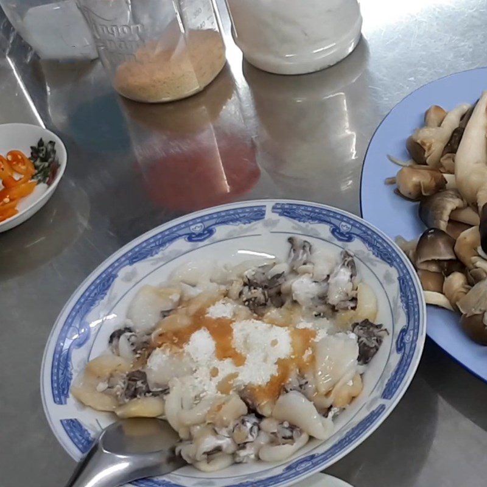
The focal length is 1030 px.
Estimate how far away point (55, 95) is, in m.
0.869
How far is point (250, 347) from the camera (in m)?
0.548
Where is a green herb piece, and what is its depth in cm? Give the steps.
Pixel: (44, 162)
Endpoints: (41, 139), (47, 185)
Span in pixels = √((47 − 41)² + (185 − 139)²) = 46 px
True span ≈ 3.4 cm
Depth = focal length × true span ÷ span in pixels = 1030 × 3.4 ÷ 46 = 76.1 cm
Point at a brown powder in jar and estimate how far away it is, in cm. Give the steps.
Pixel: (171, 67)
Endpoints: (115, 88), (224, 49)
Span in pixels = √((224 − 115)² + (88 − 49)²) = 116 px
True span ≈ 8.7 cm
Depth = focal length × true span ÷ span in pixels = 1030 × 8.7 ÷ 116 = 77.2 cm
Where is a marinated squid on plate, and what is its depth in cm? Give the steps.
Pixel: (241, 356)
Endpoints: (76, 397), (375, 317)
Span in pixels = √((375 − 76)² + (397 − 317)²) = 310 px
True span ≈ 16.5 cm
Depth = focal length × true span ÷ span in pixels = 1030 × 16.5 ÷ 310 = 54.8 cm
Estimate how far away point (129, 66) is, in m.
0.777
